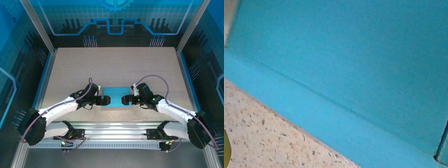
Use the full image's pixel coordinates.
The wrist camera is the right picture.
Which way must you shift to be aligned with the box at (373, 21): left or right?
right
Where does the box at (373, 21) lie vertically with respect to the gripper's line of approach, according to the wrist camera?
up: 1.8 centimeters
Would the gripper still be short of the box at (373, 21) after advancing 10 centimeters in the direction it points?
no
